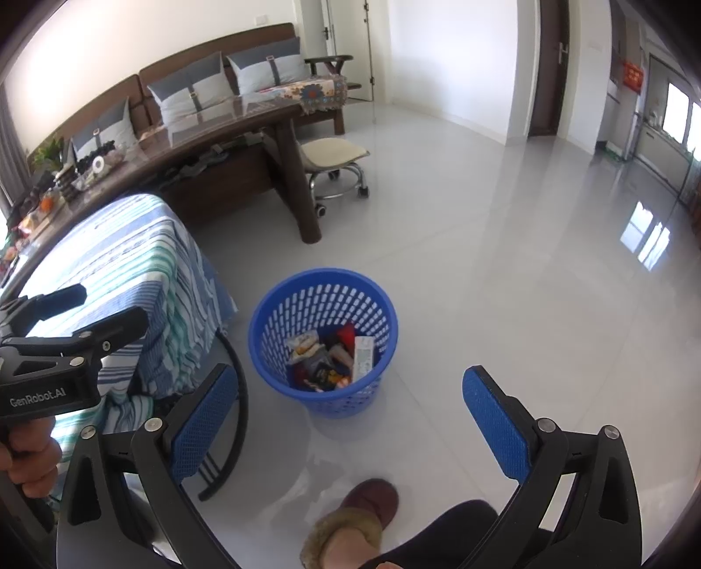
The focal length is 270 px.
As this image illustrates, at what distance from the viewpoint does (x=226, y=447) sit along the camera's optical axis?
1.718 feet

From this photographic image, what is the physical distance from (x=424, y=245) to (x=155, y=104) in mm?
2106

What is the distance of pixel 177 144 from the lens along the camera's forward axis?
1.735 ft

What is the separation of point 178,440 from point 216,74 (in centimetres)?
221.9

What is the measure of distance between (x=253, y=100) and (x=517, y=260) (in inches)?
44.72

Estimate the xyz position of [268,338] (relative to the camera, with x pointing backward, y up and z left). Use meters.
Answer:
(-0.493, -0.092, 0.149)

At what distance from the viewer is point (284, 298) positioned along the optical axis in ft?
1.697

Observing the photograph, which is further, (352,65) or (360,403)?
(352,65)

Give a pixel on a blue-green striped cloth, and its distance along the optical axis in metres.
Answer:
(131, 271), 0.264 metres

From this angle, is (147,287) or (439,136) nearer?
(147,287)

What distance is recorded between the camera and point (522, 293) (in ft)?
2.442

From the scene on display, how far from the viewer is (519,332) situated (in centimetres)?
66.2

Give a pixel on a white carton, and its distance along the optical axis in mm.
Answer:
(362, 355), 546 mm

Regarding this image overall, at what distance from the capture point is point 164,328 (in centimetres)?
29.8

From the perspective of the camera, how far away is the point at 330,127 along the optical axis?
5.849 feet

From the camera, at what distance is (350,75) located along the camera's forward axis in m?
2.412

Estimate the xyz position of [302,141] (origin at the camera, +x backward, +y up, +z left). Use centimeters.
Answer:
(-162.8, 100.8, 30.3)

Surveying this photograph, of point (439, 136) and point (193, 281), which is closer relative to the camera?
point (193, 281)

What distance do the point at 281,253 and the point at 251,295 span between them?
0.193 m
